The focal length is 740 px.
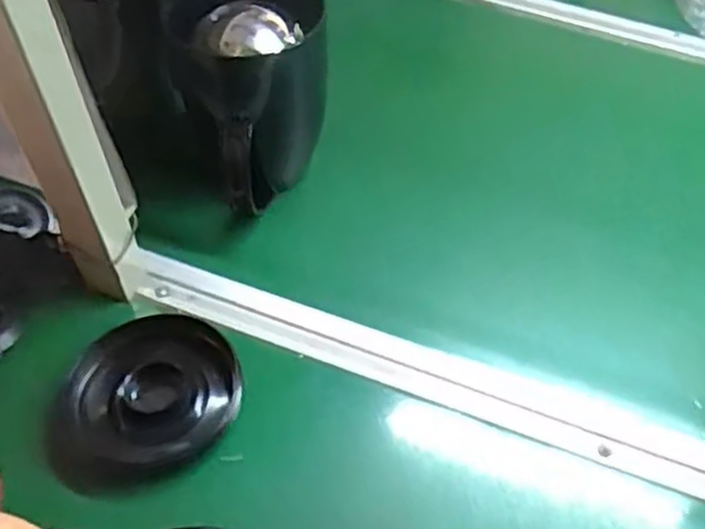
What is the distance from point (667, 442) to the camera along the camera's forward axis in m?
0.562

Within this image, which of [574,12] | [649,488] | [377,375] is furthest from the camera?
[574,12]

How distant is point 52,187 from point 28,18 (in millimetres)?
154

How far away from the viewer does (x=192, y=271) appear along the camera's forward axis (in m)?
0.663

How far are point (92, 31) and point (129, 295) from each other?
223mm

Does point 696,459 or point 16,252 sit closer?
point 696,459

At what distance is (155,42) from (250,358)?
28.1cm

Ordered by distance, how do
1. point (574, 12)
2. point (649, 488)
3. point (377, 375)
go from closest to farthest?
1. point (649, 488)
2. point (377, 375)
3. point (574, 12)

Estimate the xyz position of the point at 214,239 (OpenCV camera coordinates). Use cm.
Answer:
(-12.4, -2.3, 69.3)

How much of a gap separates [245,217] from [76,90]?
20.7cm

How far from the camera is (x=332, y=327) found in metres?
0.627

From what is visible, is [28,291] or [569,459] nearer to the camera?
[569,459]

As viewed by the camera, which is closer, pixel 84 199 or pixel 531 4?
pixel 84 199

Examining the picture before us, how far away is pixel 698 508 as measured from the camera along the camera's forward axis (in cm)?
53.4

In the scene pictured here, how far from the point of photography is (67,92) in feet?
1.672

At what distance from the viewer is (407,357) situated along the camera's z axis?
23.91 inches

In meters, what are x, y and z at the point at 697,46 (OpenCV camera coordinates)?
(0.427, -0.269, 0.868)

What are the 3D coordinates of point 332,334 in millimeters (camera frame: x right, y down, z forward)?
(-15, 57, 624)

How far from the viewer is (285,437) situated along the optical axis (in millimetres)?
572

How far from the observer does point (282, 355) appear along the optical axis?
61.6 centimetres

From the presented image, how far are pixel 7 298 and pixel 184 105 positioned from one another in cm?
22.0

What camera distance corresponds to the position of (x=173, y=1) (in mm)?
633

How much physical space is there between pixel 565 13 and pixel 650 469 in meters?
0.592
